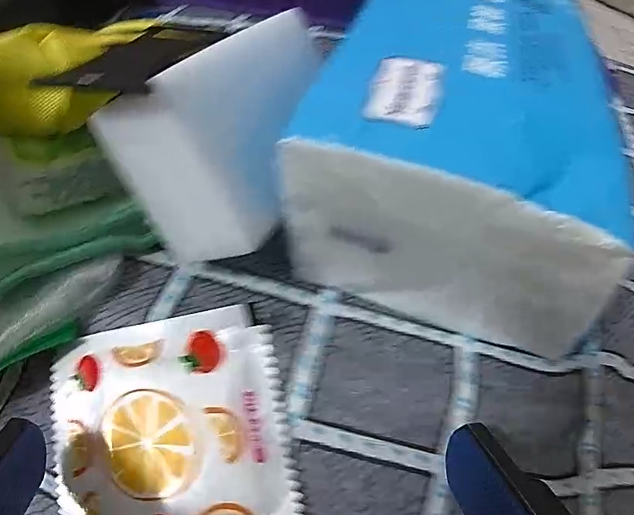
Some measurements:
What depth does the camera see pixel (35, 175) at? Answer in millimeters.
124 mm
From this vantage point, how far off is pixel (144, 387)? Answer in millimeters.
115 mm
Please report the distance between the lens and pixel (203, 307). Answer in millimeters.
133 mm
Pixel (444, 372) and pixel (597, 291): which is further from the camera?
Pixel (444, 372)
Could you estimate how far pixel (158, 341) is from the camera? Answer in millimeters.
122 mm
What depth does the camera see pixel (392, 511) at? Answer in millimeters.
106 mm
